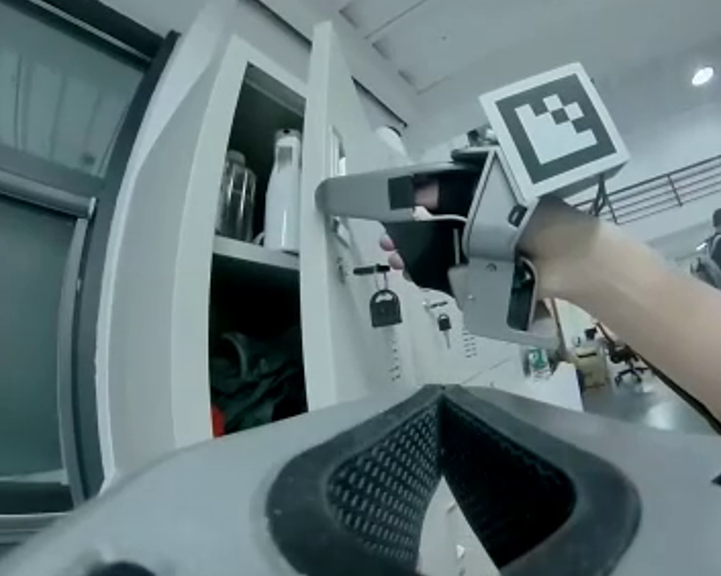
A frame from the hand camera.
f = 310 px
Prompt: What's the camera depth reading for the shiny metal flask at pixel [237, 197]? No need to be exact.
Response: 17 in

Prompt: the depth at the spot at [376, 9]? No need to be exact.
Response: 42 in

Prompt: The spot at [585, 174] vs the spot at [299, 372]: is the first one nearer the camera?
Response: Yes

